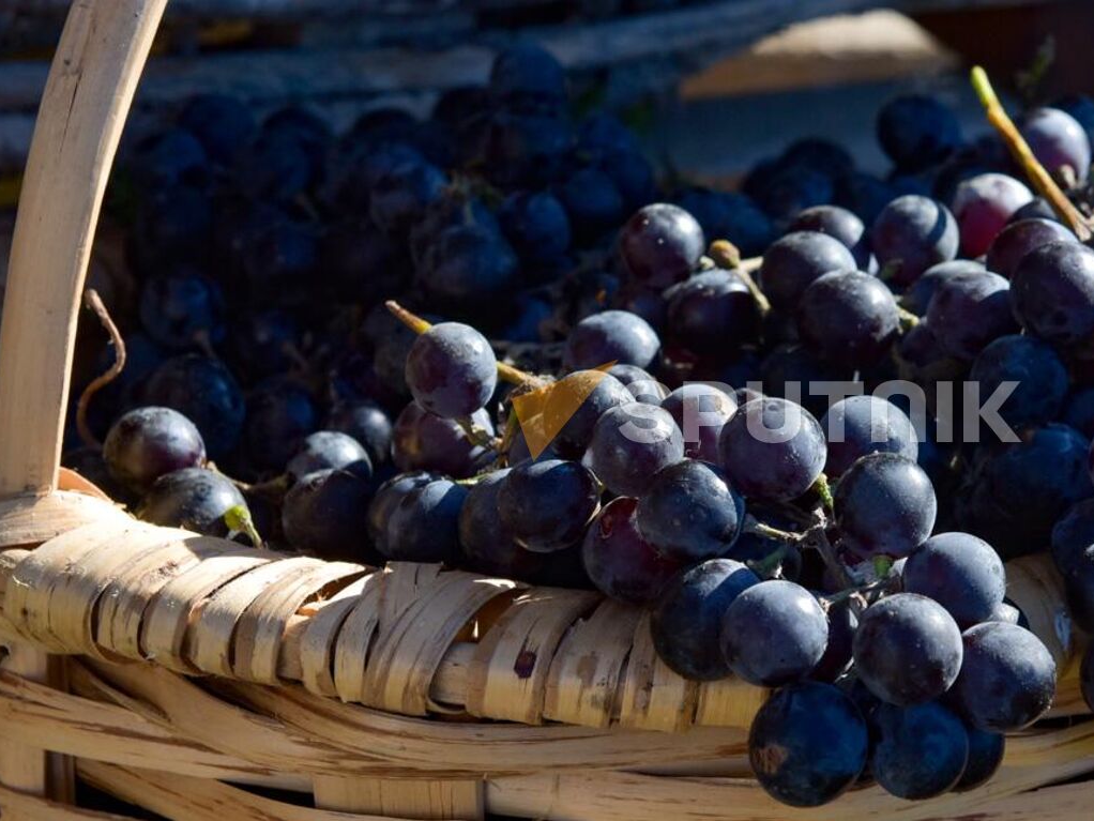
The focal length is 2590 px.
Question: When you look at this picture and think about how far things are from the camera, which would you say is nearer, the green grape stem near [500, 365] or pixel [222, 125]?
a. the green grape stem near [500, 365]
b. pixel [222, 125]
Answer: a.

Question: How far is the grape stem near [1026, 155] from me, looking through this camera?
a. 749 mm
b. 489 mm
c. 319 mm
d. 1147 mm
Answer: b.

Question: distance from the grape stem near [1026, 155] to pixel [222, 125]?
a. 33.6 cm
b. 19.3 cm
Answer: b.

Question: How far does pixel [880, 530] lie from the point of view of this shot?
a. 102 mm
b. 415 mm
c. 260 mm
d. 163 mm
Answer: b.

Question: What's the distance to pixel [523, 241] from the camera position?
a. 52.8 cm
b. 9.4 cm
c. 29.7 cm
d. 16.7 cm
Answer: a.

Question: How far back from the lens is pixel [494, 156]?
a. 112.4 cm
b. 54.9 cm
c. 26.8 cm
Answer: b.

